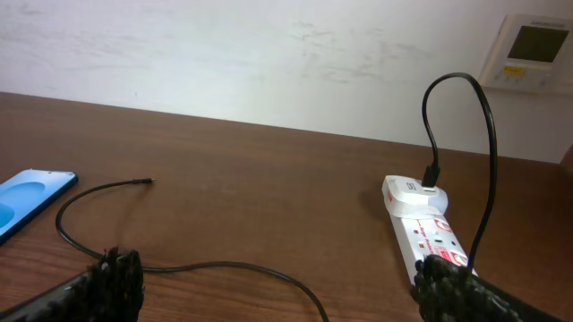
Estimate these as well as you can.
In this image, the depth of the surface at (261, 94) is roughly 60.1 centimeters.
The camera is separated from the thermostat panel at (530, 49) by 51.2 centimeters.
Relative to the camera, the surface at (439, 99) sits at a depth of 57.9 centimeters.
